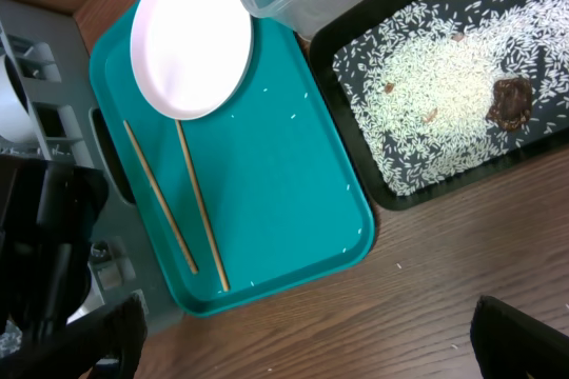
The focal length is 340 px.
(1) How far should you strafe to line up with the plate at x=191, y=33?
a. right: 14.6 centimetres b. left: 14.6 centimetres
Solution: b. left: 14.6 centimetres
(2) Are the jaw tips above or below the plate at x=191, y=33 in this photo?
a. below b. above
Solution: a. below
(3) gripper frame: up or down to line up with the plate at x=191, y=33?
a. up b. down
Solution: a. up
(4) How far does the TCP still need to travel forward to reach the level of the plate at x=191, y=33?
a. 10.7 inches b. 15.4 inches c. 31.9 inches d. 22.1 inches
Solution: b. 15.4 inches
